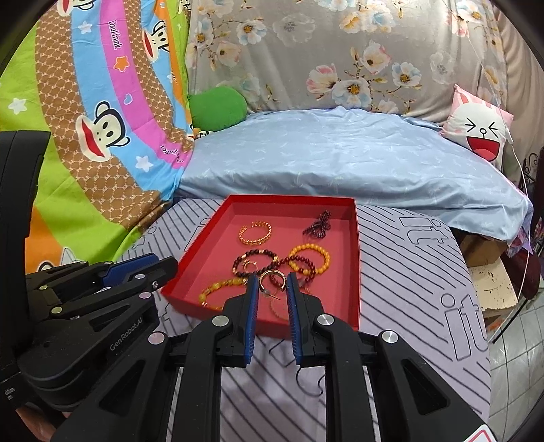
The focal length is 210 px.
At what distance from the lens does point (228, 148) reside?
71.3 cm

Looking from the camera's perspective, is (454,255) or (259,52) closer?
(454,255)

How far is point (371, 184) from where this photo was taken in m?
0.446

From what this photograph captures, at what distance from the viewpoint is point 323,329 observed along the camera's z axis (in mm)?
71

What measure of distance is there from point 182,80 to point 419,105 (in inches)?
50.88

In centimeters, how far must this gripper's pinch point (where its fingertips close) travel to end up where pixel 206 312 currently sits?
14.1

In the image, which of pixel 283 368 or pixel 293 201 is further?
pixel 293 201

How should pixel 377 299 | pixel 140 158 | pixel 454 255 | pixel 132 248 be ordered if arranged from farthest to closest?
1. pixel 140 158
2. pixel 132 248
3. pixel 454 255
4. pixel 377 299

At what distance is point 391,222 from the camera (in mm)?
358

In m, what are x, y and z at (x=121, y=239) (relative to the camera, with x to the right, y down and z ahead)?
(-0.371, 0.025, 0.418)

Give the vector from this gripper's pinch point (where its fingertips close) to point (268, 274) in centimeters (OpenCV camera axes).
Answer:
(-0.8, 3.1, 17.5)

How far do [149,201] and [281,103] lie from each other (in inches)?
37.97

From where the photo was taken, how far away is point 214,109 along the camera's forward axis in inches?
38.14

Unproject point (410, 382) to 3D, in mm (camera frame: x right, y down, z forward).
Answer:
(46, 52, 45)

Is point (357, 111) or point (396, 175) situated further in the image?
point (357, 111)

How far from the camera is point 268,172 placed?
1.670ft

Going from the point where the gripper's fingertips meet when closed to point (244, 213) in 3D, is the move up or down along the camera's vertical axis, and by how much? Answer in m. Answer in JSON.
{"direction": "up", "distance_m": 0.069}

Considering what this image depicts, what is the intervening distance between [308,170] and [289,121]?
0.600 m

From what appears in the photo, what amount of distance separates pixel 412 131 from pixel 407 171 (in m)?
0.535

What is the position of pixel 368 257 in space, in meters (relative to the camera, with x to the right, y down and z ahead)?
(0.147, 0.045, 0.302)

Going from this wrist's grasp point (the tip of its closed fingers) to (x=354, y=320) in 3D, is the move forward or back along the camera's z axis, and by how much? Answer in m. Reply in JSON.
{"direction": "forward", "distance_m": 0.067}

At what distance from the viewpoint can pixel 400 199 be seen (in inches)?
17.28

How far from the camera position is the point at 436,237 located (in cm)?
30.9

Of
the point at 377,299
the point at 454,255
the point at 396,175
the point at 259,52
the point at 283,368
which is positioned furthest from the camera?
the point at 259,52

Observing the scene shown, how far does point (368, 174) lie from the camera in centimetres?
45.3

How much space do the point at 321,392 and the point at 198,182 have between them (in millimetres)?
562

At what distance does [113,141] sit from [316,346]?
0.704 metres
